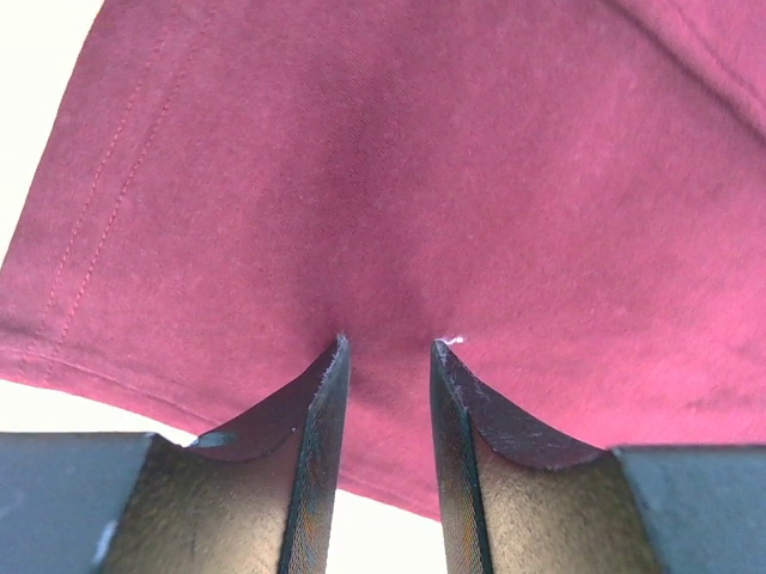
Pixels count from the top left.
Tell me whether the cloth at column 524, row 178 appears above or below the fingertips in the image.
The cloth at column 524, row 178 appears above the fingertips in the image.
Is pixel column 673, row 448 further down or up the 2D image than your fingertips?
In the 2D image, pixel column 673, row 448 appears further down.
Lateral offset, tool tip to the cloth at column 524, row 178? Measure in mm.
40 millimetres to the right.
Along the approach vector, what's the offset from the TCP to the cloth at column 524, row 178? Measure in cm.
About 3.3 centimetres along the axis.
